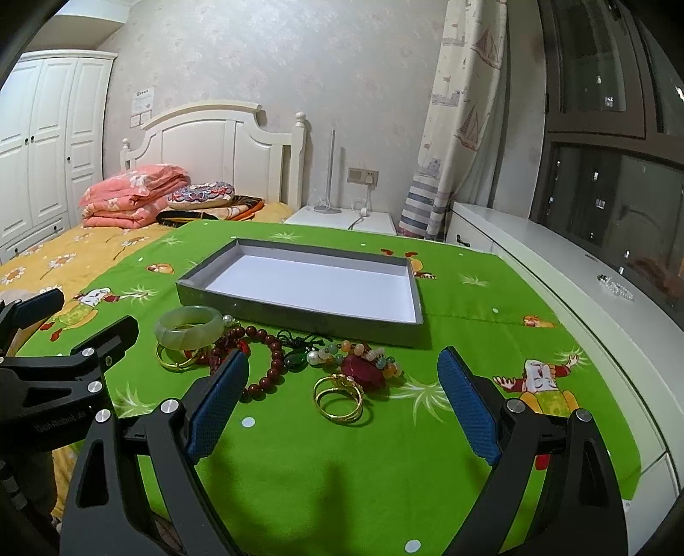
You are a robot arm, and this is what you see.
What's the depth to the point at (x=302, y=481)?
Roughly 13.9 cm
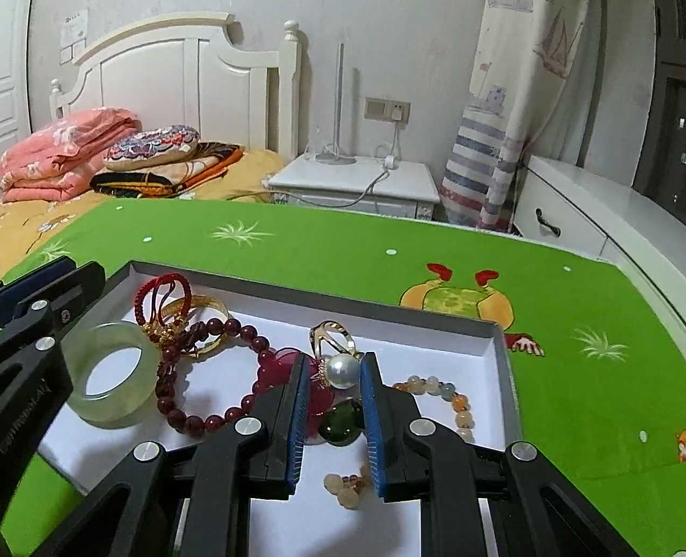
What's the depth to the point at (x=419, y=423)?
Roughly 7.8 cm
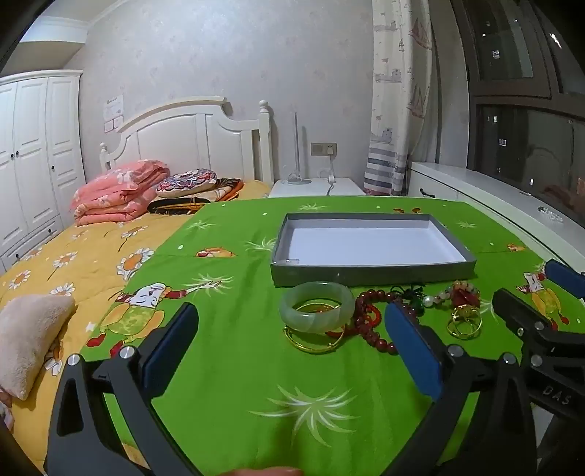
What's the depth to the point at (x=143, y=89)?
Roughly 119.2 cm
